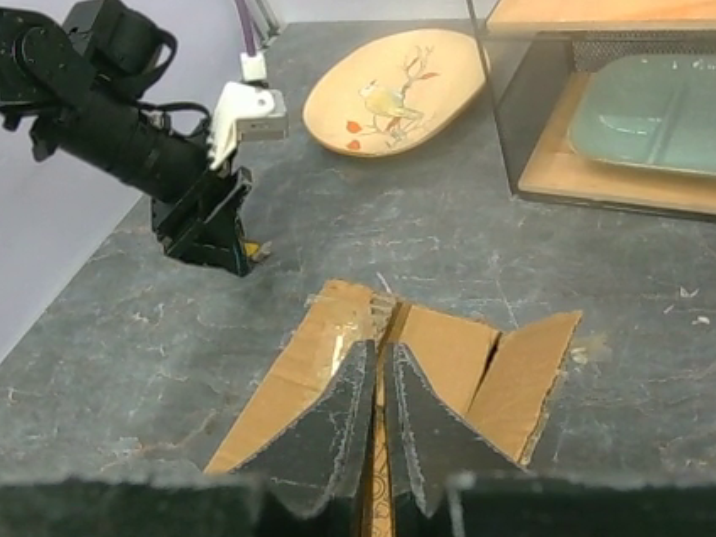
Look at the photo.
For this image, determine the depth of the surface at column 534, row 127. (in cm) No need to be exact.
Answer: 57cm
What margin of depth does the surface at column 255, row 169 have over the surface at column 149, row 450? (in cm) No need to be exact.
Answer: 19cm
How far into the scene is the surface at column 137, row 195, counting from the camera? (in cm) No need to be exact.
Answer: 79cm
